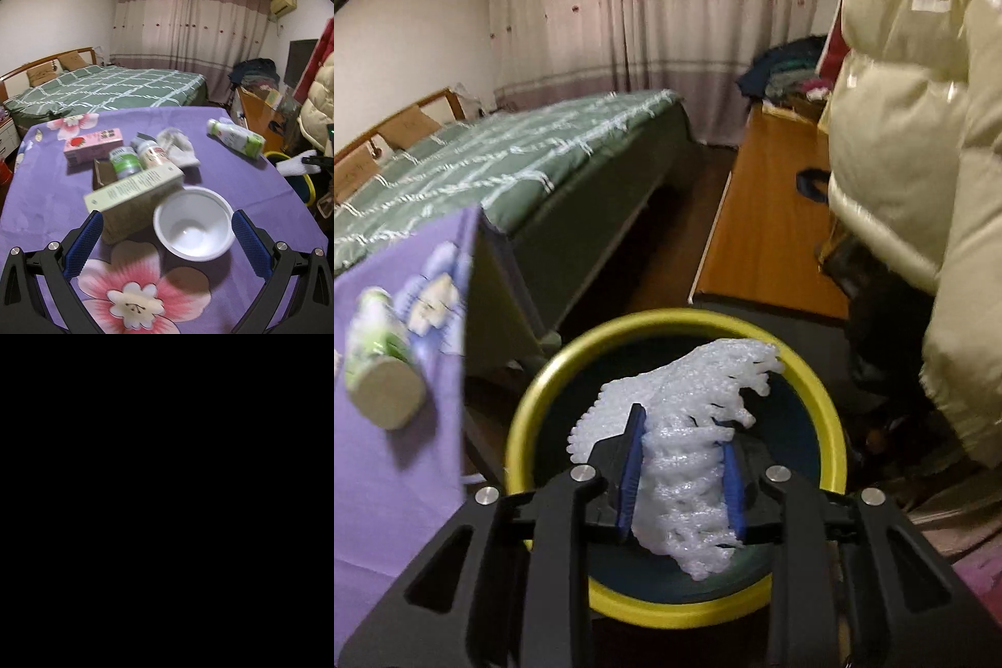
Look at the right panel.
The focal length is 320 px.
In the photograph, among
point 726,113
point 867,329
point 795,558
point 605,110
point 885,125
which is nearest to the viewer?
point 795,558

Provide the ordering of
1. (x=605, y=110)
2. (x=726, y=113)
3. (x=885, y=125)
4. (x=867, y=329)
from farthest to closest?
(x=726, y=113) > (x=605, y=110) > (x=867, y=329) > (x=885, y=125)

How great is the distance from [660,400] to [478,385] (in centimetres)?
109.2

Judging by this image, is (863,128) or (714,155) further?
(714,155)

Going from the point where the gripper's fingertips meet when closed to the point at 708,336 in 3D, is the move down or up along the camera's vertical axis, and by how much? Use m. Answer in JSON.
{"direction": "up", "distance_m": 0.035}

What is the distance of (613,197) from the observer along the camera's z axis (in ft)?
3.43

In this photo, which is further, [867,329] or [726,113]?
[726,113]

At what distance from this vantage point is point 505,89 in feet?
7.08

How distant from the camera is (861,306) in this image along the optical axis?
275 millimetres

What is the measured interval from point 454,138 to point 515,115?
0.52 meters

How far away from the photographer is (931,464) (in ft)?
0.81

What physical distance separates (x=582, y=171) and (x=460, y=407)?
89.7cm

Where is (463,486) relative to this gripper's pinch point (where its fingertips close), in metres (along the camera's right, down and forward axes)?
(-0.120, 0.046, 0.004)

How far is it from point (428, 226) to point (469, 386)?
88.0 centimetres

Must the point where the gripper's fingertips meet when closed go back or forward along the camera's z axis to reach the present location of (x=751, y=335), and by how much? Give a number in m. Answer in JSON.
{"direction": "forward", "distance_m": 0.112}

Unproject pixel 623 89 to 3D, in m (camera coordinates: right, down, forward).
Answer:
(-0.394, -2.092, 2.080)

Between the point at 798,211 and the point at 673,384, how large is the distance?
601mm

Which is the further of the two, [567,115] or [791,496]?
[567,115]

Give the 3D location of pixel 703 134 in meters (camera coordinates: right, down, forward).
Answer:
(0.282, -1.658, 2.229)

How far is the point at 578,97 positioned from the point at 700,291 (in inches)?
112.29

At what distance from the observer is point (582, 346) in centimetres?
24.3

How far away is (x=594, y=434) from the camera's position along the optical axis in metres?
0.15

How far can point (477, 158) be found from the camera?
105.6 cm

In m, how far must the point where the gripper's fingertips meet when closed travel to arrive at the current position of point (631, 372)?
0.15

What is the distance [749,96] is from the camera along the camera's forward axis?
1498mm

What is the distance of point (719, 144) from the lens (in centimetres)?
227.3

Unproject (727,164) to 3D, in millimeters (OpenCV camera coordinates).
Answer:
(439, -1284, 2113)
